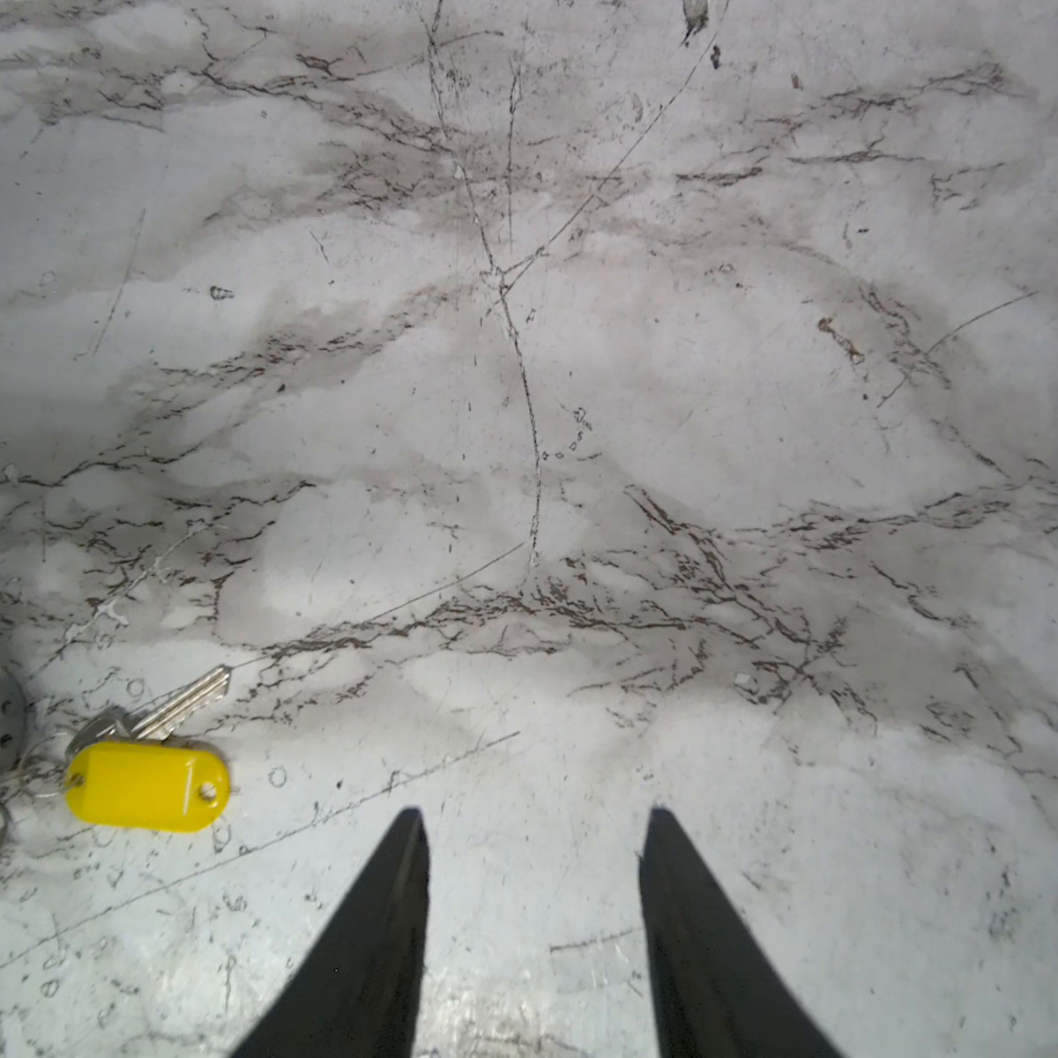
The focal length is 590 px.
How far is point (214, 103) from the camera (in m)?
0.223
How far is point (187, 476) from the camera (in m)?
0.199
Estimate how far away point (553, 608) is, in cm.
18.8
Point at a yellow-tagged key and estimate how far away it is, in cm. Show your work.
Location: (132, 784)
Edge pixels: (65, 777), (230, 793)
Apparent span = sqrt((230 - 65)**2 + (793 - 777)**2) = 166 px
True span ~ 4.9 cm
Depth = focal length * true span / apparent span = 590 * 4.9 / 166 = 17.4 cm
